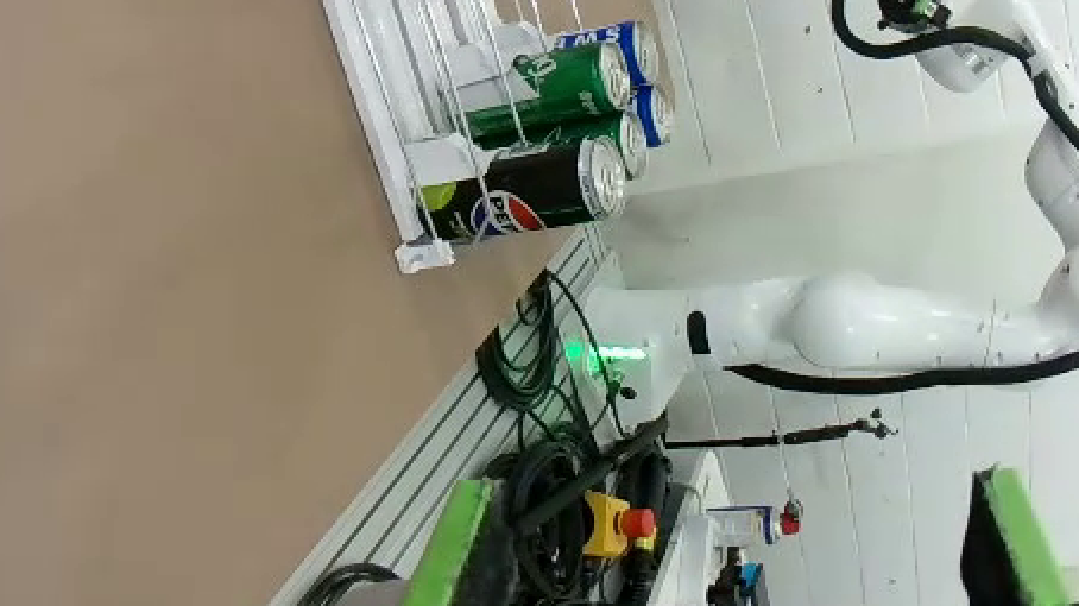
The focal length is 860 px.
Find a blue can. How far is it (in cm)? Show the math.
Pixel: (652, 105)
Opposite edges: (643, 86), (666, 141)
Apparent size = √((666 − 643)² + (141 − 86)²) = 60 px
Real size ≈ 4.7 cm
Depth = focal length × real size ÷ apparent size = 860 × 4.7 ÷ 60 = 67.4 cm
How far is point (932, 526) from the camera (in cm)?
235.4
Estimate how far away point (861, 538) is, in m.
2.442
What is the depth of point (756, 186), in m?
2.133
